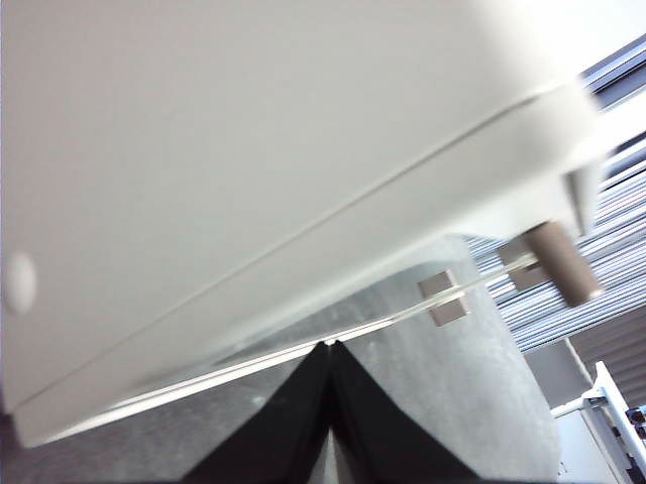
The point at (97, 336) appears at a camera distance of 12 centimetres.
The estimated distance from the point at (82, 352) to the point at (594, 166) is 13 centimetres.
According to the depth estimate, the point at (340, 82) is 9 centimetres from the camera.
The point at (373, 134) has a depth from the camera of 9 centimetres.
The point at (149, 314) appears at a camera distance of 11 centimetres.
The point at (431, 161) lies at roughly 8 centimetres from the camera.
